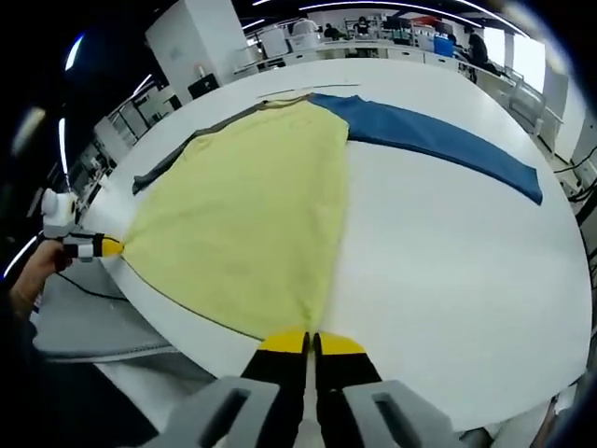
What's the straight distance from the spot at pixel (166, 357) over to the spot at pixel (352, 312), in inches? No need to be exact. The direct distance between the spot at pixel (166, 357) and the spot at pixel (352, 312) works out to 7 inches.
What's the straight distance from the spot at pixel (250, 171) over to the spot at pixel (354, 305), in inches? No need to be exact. The direct distance between the spot at pixel (250, 171) and the spot at pixel (354, 305) works out to 7 inches.
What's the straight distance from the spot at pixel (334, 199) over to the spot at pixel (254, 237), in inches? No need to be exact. The direct distance between the spot at pixel (334, 199) and the spot at pixel (254, 237) works out to 3 inches.
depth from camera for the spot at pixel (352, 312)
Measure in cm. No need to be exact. The spot at pixel (352, 312) appears at a camera distance of 12 centimetres.
